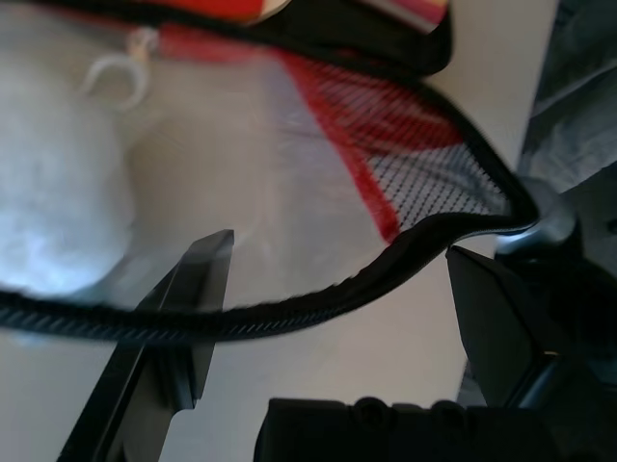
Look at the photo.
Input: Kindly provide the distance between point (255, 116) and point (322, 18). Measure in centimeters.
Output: I get 7.4 cm.
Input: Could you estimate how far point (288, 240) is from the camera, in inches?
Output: 8.5 in, roughly.
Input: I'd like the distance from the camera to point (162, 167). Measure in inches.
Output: Approximately 7.5 in.
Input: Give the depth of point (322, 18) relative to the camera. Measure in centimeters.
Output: I'd say 22.6 cm.
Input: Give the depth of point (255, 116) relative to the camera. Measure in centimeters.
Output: It's 21.4 cm away.
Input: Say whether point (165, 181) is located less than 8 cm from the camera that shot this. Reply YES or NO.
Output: NO
